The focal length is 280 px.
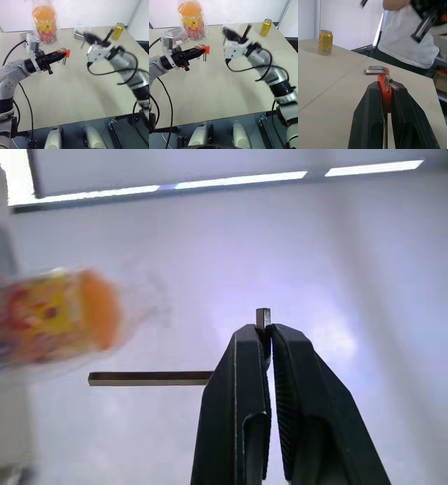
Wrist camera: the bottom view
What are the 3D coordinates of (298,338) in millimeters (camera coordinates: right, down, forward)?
(23, 6, 82)

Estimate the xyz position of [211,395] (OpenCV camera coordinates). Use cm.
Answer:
(-0.2, 1.9, 6.8)

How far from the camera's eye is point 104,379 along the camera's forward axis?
10.6cm

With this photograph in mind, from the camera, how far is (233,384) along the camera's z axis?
67 mm

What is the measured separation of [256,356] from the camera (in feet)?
0.247

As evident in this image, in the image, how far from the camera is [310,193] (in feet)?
2.812

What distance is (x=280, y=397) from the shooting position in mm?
75

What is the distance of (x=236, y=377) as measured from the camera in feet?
0.224

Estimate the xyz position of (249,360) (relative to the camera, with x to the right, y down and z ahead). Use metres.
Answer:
(0.008, 0.012, 0.074)

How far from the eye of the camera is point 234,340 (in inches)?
3.38

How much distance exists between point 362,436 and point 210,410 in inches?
1.33

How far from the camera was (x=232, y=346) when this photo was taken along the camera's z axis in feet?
0.273

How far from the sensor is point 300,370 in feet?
0.229
